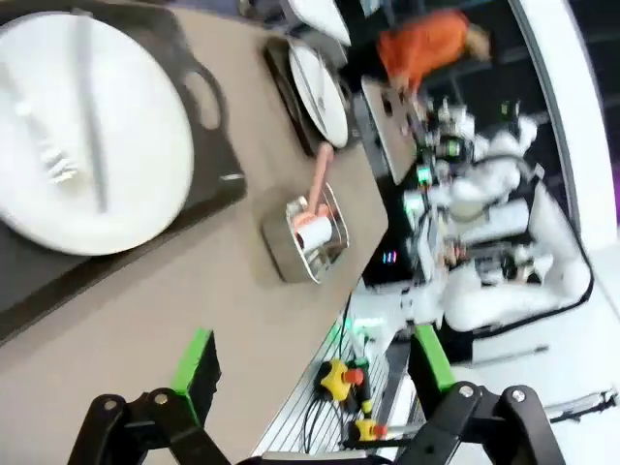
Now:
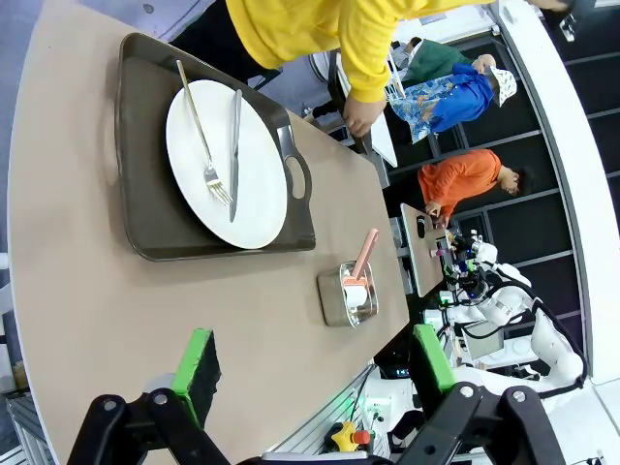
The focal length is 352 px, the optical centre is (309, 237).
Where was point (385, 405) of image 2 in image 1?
[374, 326]
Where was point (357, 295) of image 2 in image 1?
[319, 234]
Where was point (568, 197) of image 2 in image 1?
[540, 61]
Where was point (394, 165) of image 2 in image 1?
[347, 43]
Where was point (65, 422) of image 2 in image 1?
out of view
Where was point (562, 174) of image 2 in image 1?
[532, 38]
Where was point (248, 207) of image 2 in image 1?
[128, 179]
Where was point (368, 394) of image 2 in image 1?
[355, 316]
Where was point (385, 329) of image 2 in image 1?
[362, 250]
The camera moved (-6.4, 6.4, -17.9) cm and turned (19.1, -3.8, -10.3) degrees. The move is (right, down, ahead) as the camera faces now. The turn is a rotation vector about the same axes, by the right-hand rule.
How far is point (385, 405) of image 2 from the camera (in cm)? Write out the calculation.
Match in image 1: (374, 326)
Lens distortion: too large to triangulate
Depth by eye ≈ 102.4 cm
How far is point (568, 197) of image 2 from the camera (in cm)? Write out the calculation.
Match in image 1: (540, 61)
Lens distortion: too large to triangulate
Depth by eye ≈ 340.4 cm
